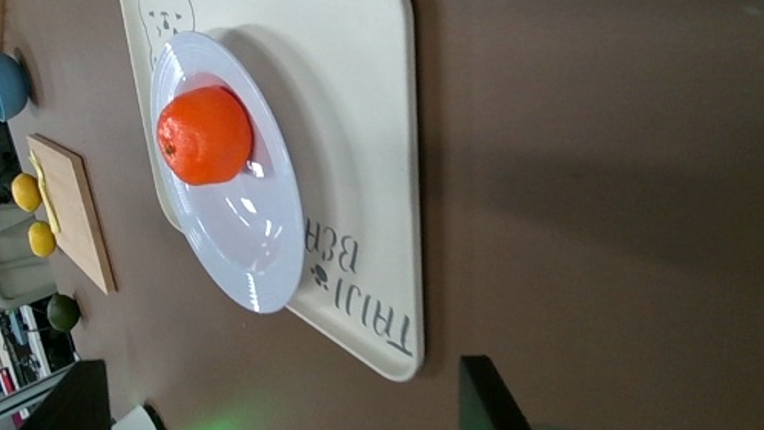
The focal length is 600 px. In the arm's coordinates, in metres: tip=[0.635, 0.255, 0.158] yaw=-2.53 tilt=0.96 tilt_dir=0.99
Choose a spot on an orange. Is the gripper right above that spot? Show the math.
Orange: at (203, 129)
Spot straight below the gripper: (589, 194)
Offset right in the picture ≈ -0.258 m
Offset up in the picture ≈ -0.040 m (measured parallel to the ground, though from here the point appears above the landing spot)
Picture right, in the arm's axes = (cos(yaw), sin(yaw)) = (cos(-2.53), sin(-2.53)) = (-0.819, -0.574)
Picture up, in the arm's axes = (-sin(yaw), cos(yaw)) = (0.574, -0.819)
Move = offset right × picture right + offset up × picture up = -0.258 × (-0.819, -0.574) + (-0.040) × (0.574, -0.819) = (0.188, 0.181) m
Goal = tip + move = (0.635, 0.255) + (0.188, 0.181) = (0.823, 0.436) m
Distance to move = √(0.188² + 0.181²) = 0.261 m
Lined up (within 0.02 m)? 0.261 ≥ 0.02, so no
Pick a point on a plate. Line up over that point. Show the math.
Plate: at (244, 221)
Spot straight below the gripper: (589, 194)
Offset right in the picture ≈ -0.282 m
Offset up in the picture ≈ -0.144 m
Picture right, in the arm's axes = (cos(yaw), sin(yaw)) = (cos(-2.53), sin(-2.53)) = (-0.819, -0.574)
Picture up, in the arm's axes = (-sin(yaw), cos(yaw)) = (0.574, -0.819)
Move = offset right × picture right + offset up × picture up = -0.282 × (-0.819, -0.574) + (-0.144) × (0.574, -0.819) = (0.148, 0.280) m
Goal = tip + move = (0.635, 0.255) + (0.148, 0.280) = (0.783, 0.535) m
Distance to move = √(0.148² + 0.280²) = 0.317 m
Lined up to begin with (within 0.02 m)? 0.317 ≥ 0.02, so no
